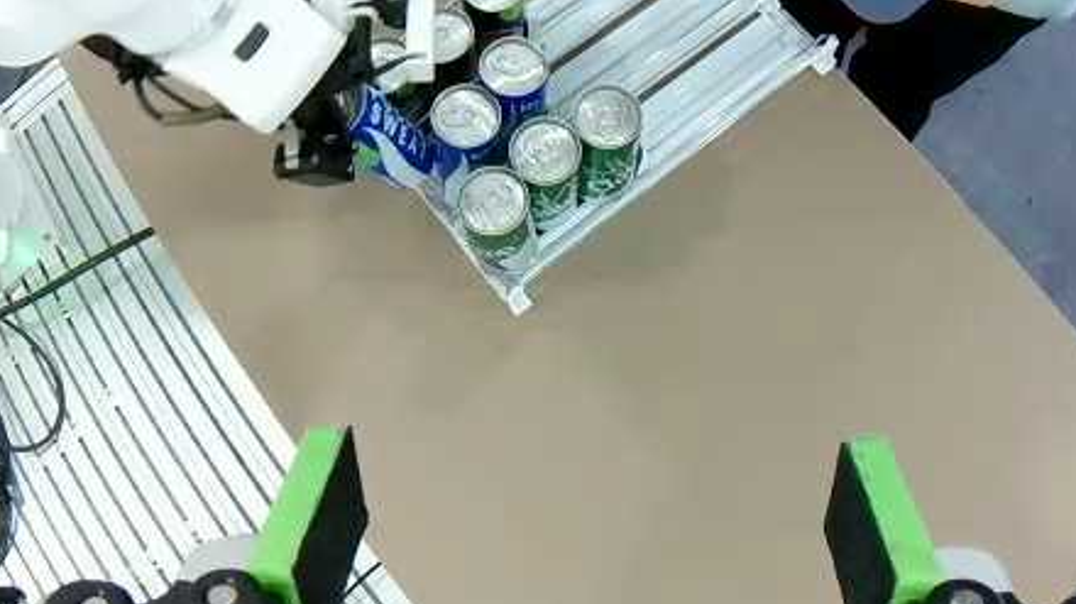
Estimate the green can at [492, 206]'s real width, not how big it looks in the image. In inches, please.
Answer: approximately 1.9 inches
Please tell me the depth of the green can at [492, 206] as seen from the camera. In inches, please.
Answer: approximately 24.2 inches
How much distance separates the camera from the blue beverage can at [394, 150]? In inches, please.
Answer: approximately 25.0 inches
